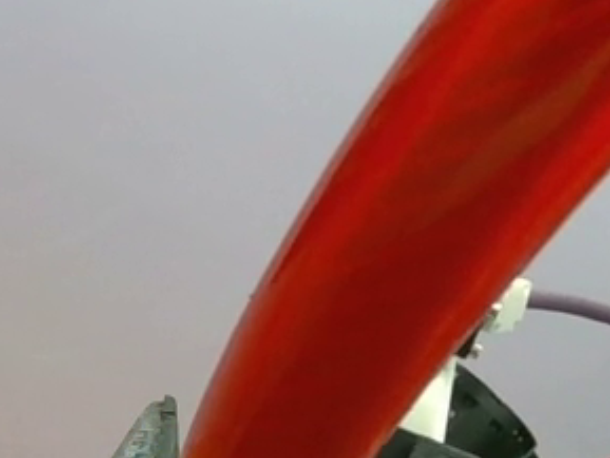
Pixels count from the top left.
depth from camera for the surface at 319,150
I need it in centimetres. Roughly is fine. 82
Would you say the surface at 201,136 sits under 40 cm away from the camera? nope
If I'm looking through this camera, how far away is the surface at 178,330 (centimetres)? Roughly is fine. 84
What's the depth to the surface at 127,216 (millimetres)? 848
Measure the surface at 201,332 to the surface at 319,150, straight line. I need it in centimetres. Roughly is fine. 20
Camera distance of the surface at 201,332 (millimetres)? 835
